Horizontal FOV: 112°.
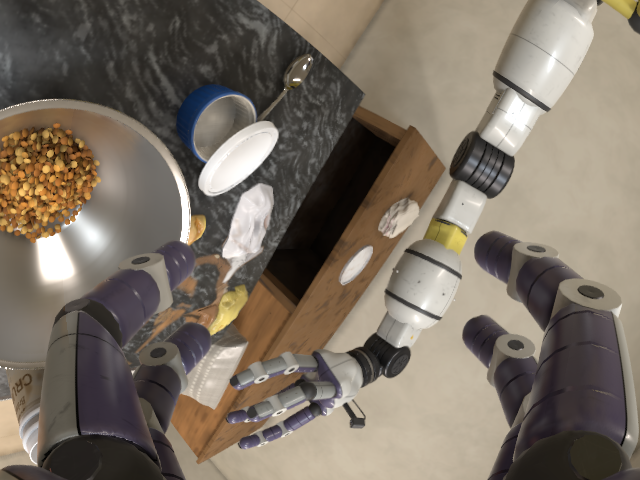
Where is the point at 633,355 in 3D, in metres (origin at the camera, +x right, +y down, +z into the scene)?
(1.490, 0.549, 0.984)

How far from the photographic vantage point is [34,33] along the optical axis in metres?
0.163

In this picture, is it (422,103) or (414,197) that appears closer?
(414,197)

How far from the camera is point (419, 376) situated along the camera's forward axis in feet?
5.101

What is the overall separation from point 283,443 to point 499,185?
2.179 meters

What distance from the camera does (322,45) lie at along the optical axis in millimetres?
1579

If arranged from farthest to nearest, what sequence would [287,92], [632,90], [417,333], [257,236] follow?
[632,90]
[417,333]
[257,236]
[287,92]

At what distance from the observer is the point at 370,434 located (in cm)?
168.1

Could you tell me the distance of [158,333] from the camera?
54.3 cm

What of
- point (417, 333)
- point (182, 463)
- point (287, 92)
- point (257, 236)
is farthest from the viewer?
point (182, 463)

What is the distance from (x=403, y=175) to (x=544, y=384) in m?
1.123

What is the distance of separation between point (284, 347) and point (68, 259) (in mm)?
1103

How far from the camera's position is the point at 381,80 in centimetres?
166.8

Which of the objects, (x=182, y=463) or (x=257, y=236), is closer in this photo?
(x=257, y=236)

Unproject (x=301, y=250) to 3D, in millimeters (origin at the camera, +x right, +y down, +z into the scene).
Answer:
(-101, 57, 1785)

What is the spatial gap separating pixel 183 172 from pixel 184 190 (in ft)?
0.495

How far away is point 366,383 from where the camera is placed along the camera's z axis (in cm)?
61.5

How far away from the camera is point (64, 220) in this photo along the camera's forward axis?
0.958 feet

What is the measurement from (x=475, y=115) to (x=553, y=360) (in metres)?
1.652

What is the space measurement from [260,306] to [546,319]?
4.165ft

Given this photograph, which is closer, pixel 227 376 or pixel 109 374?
pixel 109 374

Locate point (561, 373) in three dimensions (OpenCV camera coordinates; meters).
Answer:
(0.060, 0.033, 0.062)

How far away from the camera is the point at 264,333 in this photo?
4.261 ft
